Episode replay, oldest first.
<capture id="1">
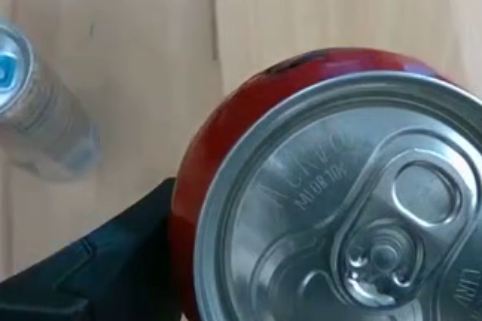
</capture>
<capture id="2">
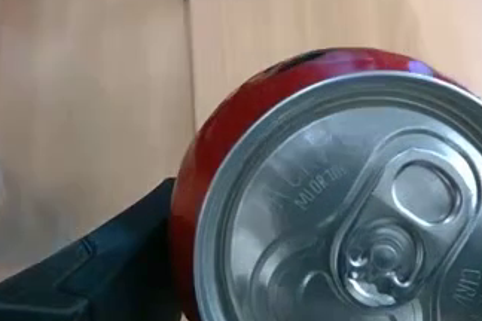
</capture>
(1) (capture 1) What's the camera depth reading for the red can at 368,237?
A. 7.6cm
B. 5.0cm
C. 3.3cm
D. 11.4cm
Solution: A
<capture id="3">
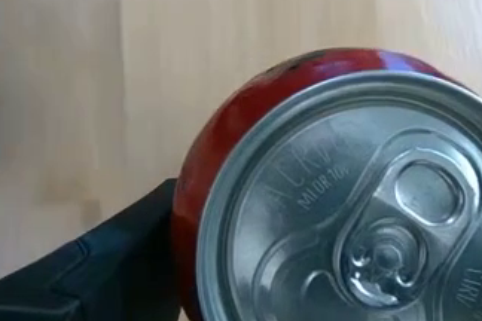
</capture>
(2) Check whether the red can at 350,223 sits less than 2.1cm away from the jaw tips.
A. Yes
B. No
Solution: B
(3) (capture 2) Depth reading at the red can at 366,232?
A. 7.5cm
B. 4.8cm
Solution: A
